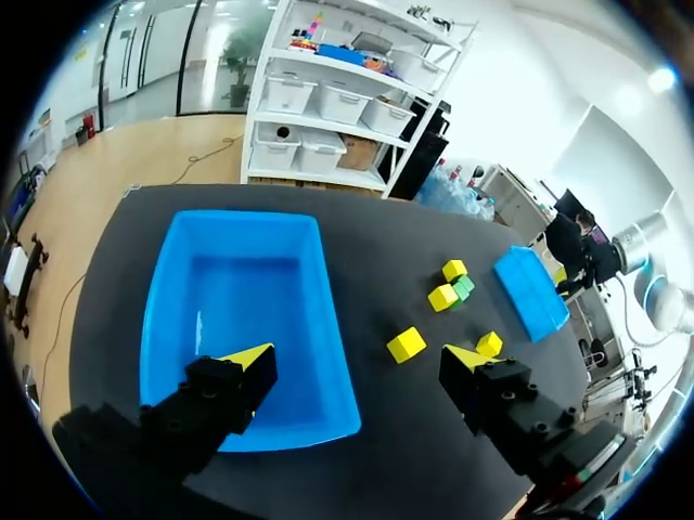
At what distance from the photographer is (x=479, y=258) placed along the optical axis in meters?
0.494

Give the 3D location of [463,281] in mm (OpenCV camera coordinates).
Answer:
(181, 28, 360)

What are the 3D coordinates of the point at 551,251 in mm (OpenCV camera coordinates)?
(1530, -103, 1320)

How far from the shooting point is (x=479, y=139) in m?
2.035

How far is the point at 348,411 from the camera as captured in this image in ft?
0.479

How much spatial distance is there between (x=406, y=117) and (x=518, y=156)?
2192mm

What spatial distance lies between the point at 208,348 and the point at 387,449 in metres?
0.219

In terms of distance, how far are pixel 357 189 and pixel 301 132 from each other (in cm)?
65.2

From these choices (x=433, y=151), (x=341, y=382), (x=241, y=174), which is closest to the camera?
(x=341, y=382)

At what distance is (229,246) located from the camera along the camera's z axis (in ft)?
0.812

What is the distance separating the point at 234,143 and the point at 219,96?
3.610ft

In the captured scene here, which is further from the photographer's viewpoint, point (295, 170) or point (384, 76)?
point (295, 170)

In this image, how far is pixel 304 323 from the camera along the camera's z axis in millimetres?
249

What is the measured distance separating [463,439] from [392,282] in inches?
10.16

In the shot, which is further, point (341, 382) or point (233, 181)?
point (233, 181)

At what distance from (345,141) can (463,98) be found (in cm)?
135.4

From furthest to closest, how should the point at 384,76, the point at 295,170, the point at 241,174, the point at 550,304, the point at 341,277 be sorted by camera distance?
the point at 295,170, the point at 241,174, the point at 384,76, the point at 550,304, the point at 341,277

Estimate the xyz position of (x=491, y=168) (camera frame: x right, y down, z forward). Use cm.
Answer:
(174.0, -125.3, 240.3)

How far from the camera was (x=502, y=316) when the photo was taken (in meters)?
0.397

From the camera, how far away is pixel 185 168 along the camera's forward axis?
126.4 centimetres

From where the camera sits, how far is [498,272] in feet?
1.552

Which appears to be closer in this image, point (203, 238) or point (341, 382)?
point (341, 382)

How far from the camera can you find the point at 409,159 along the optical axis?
1.655 m
